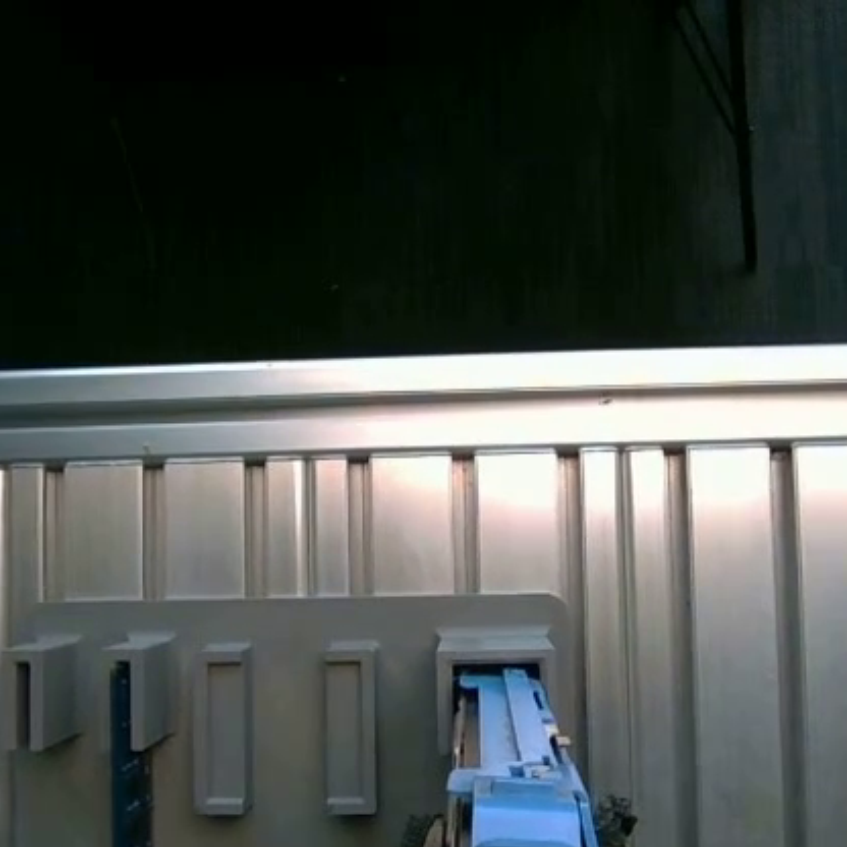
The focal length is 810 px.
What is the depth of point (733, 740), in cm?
29.7
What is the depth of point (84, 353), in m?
1.113
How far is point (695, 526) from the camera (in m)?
0.299
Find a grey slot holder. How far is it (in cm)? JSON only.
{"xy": [351, 660], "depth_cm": 28.5}
